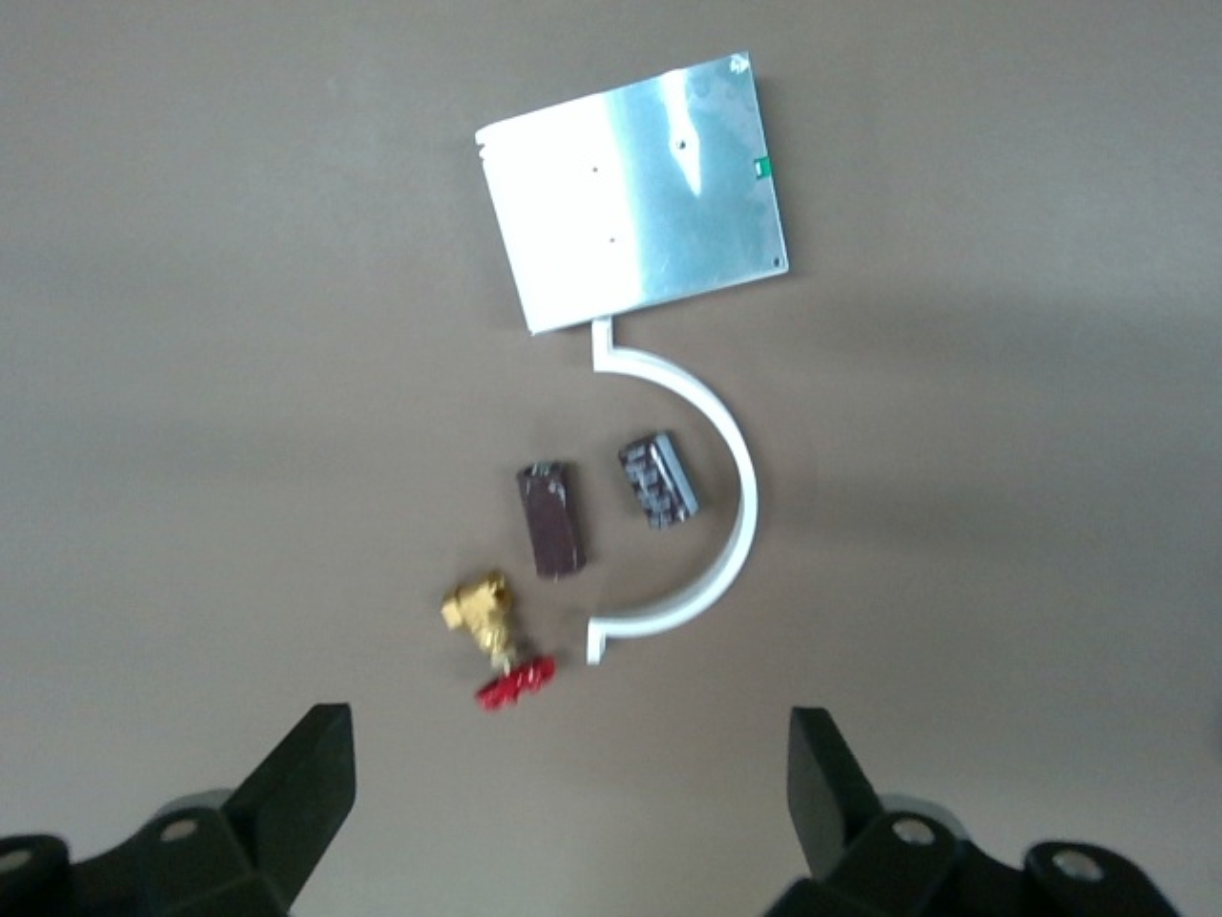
the silver plate width across (mm) ... 129
the silver plate camera range (mm) ... 347
distance from camera to the white curved plastic strip (mm) ... 423
